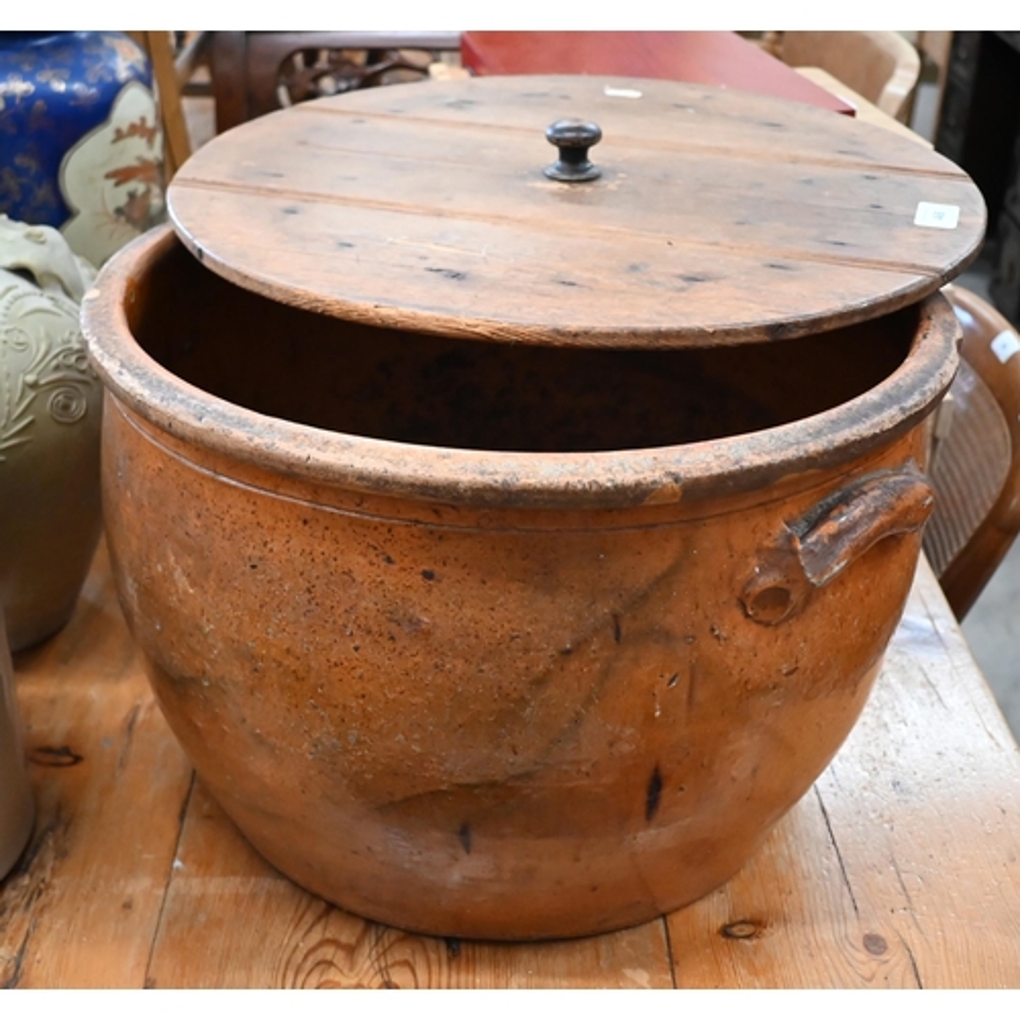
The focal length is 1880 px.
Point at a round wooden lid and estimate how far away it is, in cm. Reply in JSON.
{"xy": [580, 247], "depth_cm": 102.3}
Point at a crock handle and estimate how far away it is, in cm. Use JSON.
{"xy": [835, 539], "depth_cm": 92.6}
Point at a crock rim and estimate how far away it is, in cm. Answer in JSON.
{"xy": [504, 470], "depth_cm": 86.7}
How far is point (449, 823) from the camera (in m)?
0.98
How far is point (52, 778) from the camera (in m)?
1.20
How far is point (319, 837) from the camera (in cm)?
103.3
